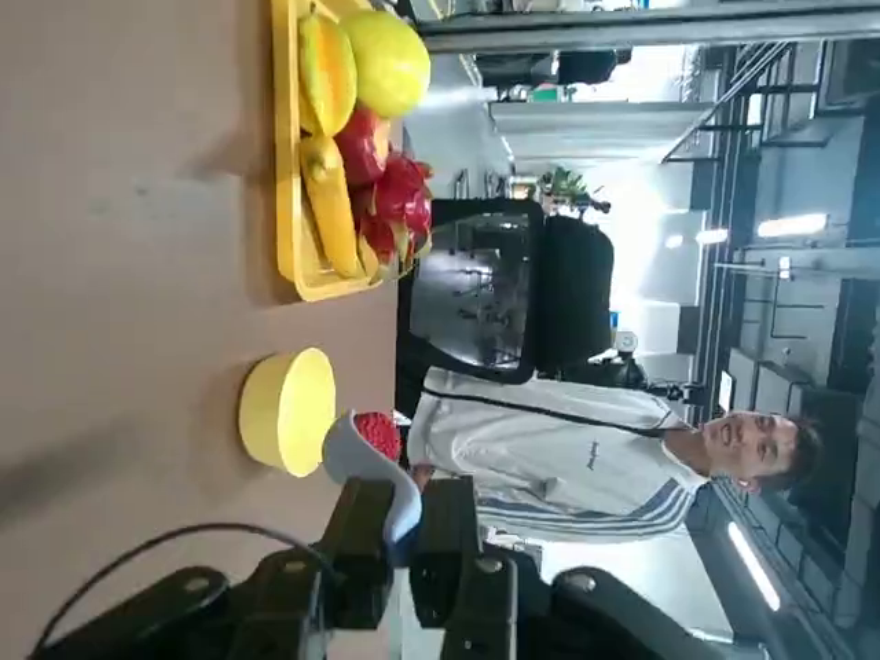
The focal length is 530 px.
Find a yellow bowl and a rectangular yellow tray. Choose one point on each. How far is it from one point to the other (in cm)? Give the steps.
Yellow bowl: pixel (279, 426), depth ~ 44.4 cm
Rectangular yellow tray: pixel (294, 223), depth ~ 48.3 cm
Difference in the image plane ~ 17.8 cm
Depth difference = 48.3 - 44.4 = 3.9 cm
Total distance = sqrt(difference in the image plane**2 + depth difference**2) = sqrt(17.8**2 + 3.9**2) = 18.2 cm
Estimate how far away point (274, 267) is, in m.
0.510
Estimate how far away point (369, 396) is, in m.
0.790
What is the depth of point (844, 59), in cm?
450.3
